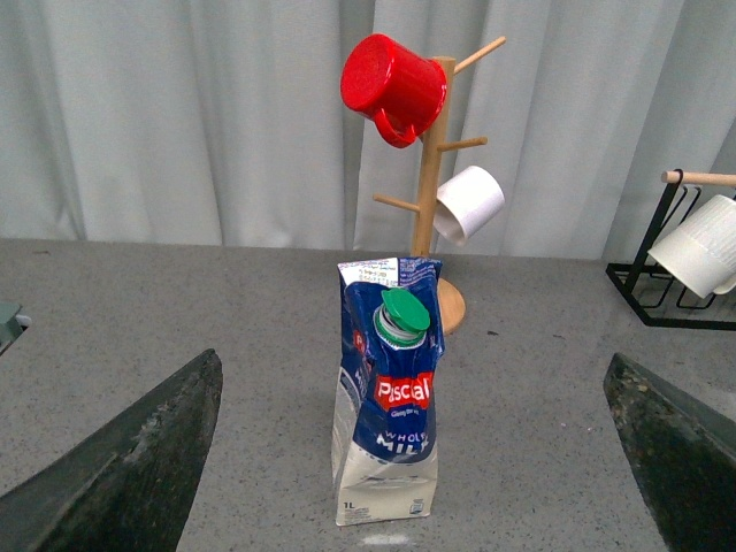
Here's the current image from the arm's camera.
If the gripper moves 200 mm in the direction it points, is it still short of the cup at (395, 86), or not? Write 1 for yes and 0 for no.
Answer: 1
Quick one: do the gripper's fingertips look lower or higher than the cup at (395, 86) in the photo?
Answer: lower
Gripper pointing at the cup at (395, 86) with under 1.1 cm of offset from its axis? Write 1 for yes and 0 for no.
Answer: 0
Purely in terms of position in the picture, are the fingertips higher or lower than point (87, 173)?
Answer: lower
